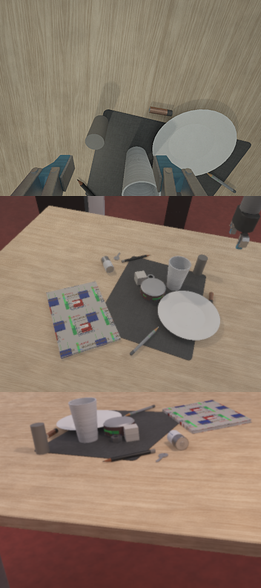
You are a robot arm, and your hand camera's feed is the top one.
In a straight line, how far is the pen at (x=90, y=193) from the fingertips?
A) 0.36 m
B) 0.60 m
A
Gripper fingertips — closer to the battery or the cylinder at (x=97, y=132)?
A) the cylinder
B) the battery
A
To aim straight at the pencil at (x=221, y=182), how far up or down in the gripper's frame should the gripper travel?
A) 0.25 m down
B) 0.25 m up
A
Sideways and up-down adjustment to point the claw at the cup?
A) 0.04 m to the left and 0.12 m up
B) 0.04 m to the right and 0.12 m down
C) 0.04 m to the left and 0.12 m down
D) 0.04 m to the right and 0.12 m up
B
